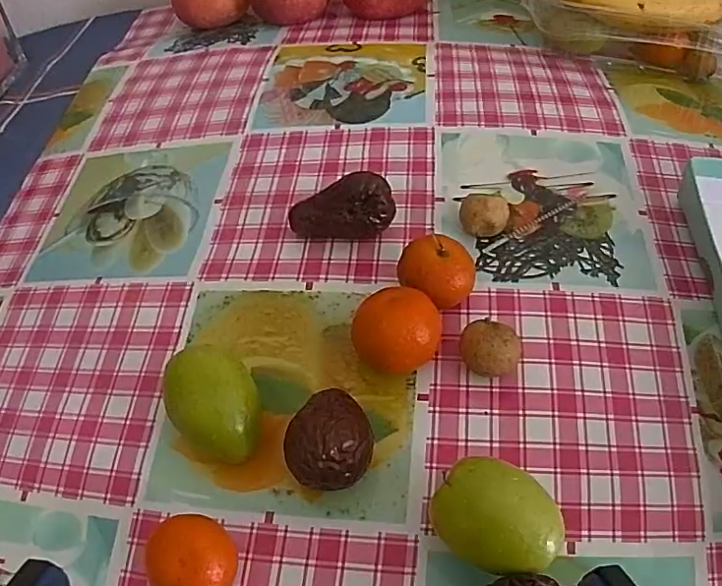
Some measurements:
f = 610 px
Operator: does the surface at (476, 531) sit further than 40 centimetres away from the lens
Write 1 for yes and 0 for no.
Robot: 0
Operator: At what distance from the camera does the surface at (359, 248) appear? Roughly is fine. Spell it out.
Robot: Thirty-two centimetres.
Operator: how far behind the surface at (608, 461), depth-wise, is the surface at (21, 220)? Roughly is fine. Spell it out.
Robot: Fourteen centimetres.
Operator: How much distance separates the camera from the surface at (212, 129)? Roughly is fine. Spell it out.
Robot: Forty centimetres.
Operator: Compute the norm of the vector from the surface at (359, 248) to the surface at (476, 531). Roughly is fine. Spell it out.
Robot: Seventeen centimetres.
